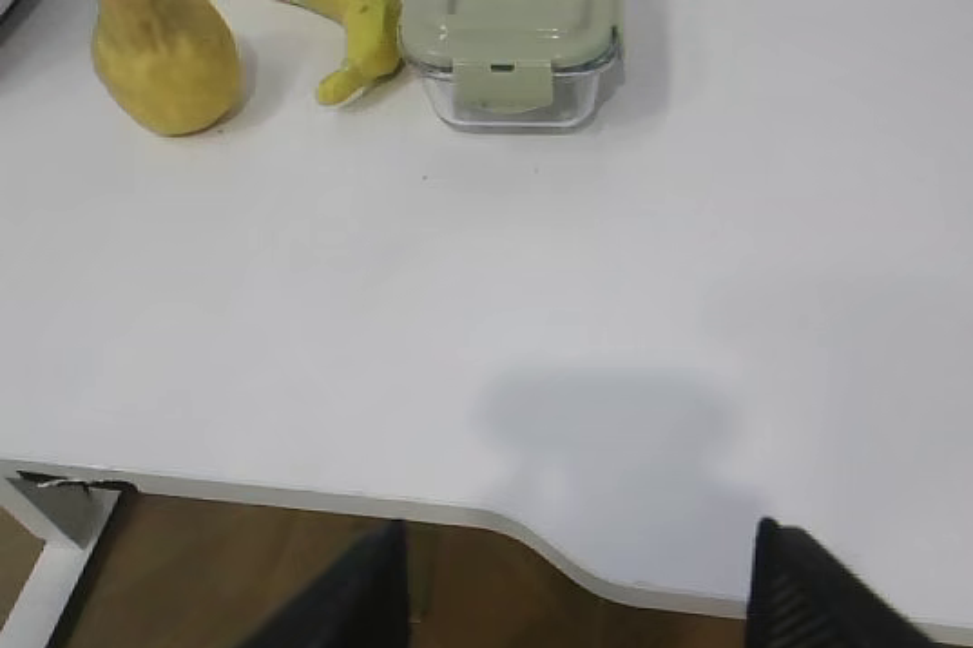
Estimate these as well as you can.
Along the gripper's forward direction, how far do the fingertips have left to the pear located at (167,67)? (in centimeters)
36.0 cm.
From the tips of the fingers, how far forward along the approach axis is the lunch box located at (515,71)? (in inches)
13.5 in.
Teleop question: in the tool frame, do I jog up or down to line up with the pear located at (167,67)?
Up.
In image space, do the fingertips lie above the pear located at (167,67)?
No.
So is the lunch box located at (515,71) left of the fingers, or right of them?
Left.
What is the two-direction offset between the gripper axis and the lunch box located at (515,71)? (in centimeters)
Left 2.1 cm, up 4.1 cm.
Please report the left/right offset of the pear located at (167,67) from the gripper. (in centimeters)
Left 18.7 cm.
